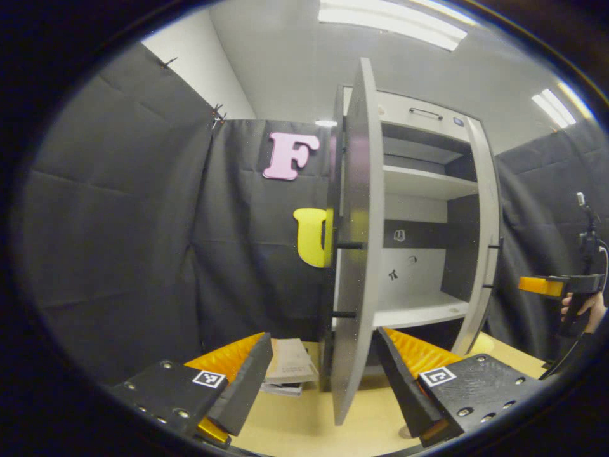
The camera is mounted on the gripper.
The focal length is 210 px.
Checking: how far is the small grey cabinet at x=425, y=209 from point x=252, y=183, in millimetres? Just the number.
851

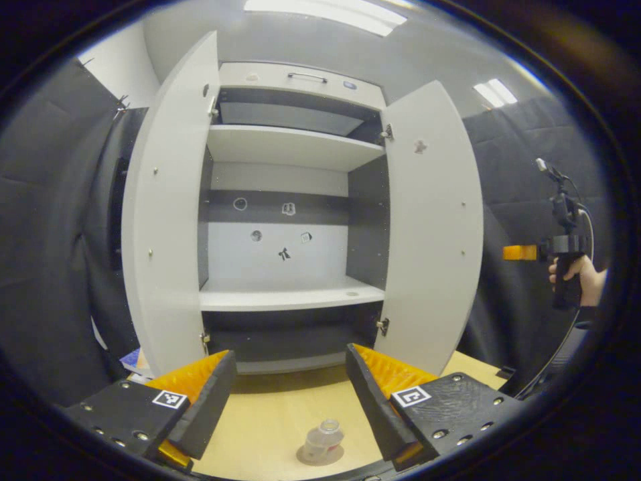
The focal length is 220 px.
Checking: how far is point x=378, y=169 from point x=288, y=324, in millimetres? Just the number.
675

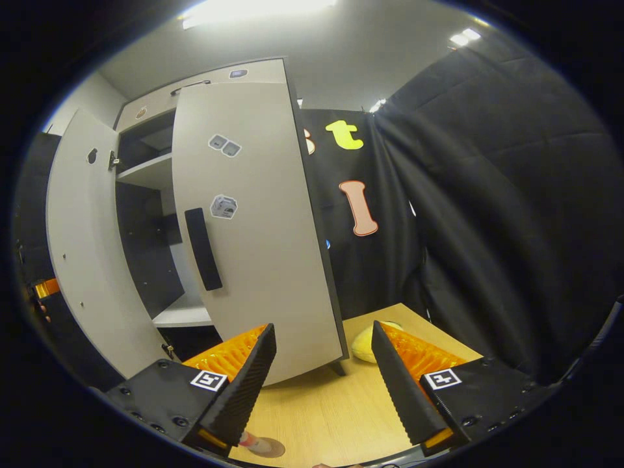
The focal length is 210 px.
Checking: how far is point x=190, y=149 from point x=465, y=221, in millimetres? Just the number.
983

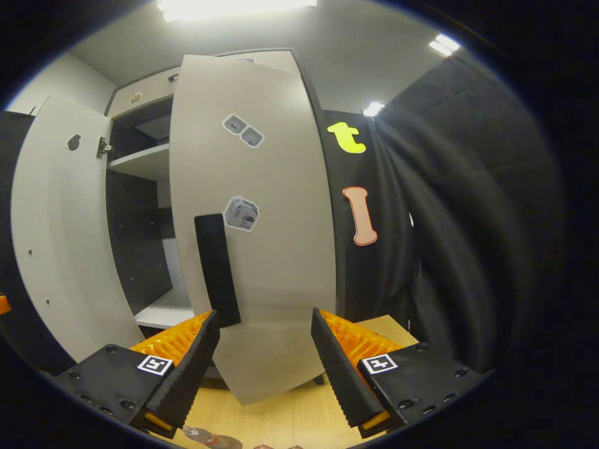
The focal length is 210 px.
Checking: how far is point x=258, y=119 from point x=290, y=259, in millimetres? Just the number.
280

